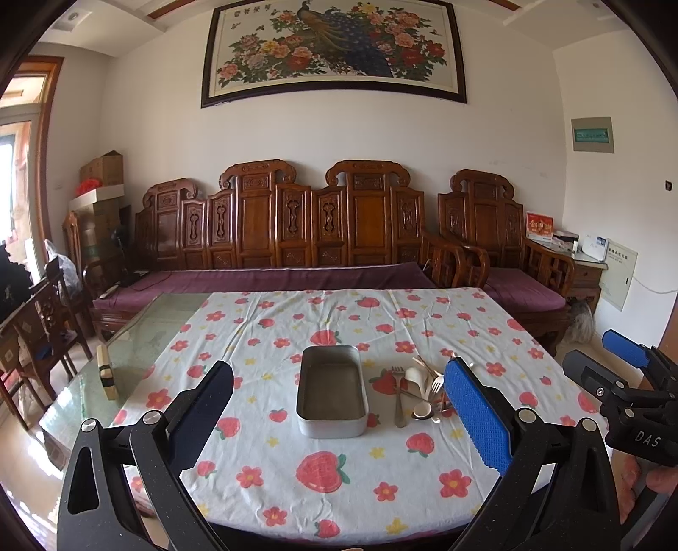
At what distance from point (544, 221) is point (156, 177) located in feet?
9.614

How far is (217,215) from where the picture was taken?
153.4 centimetres

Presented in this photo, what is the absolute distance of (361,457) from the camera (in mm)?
361

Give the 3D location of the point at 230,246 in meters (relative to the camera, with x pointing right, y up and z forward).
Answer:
(-0.696, 0.273, 1.559)

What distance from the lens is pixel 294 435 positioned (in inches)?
15.76

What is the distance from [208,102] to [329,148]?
94.7cm

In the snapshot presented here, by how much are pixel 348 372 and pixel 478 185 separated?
155.6 centimetres

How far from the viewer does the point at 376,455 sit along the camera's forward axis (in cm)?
36.2

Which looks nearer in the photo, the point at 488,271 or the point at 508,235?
the point at 488,271

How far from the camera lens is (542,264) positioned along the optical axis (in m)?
1.295

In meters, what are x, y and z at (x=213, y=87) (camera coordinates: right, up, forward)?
(-0.861, 1.377, 1.237)

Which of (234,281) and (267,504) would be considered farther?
(234,281)

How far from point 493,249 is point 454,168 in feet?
1.989

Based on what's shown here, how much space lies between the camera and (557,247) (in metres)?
1.337

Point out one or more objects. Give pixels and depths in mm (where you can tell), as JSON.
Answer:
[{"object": "small block", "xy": [104, 373]}, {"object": "carved wooden sofa", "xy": [296, 237], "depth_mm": 1553}, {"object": "empty grey metal box", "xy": [332, 395], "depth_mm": 496}, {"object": "cloth", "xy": [339, 466], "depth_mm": 345}]

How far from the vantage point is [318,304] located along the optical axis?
0.866m

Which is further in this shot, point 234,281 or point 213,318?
point 234,281

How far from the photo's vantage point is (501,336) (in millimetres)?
652
